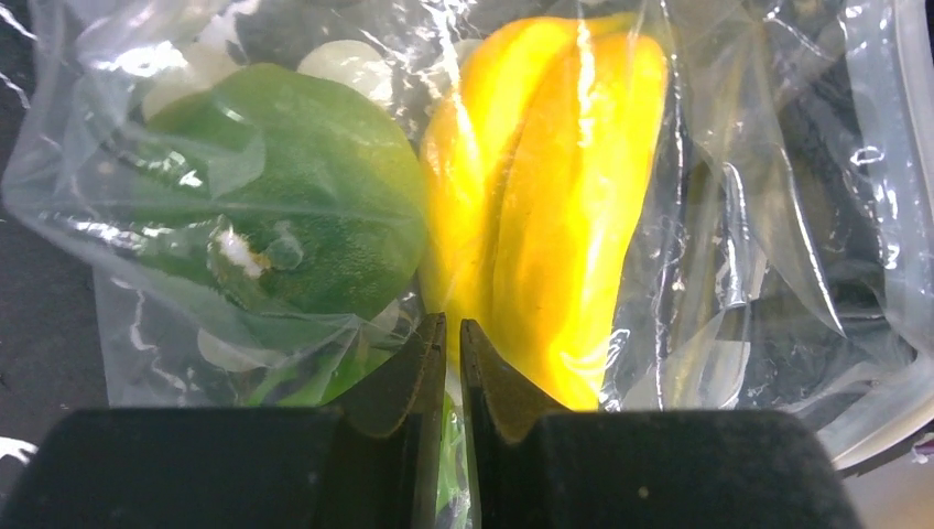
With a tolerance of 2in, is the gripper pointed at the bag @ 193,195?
No.
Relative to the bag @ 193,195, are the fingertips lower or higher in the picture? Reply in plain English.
In the picture, the fingertips appear lower than the bag @ 193,195.
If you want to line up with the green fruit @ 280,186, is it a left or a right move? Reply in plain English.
That's left.
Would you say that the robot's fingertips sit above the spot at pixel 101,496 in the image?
Yes.
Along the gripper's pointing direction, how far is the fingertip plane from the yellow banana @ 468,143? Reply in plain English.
About 1in.
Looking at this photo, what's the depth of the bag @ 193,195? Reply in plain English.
Depth: 5in.
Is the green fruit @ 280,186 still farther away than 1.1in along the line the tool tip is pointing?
No.
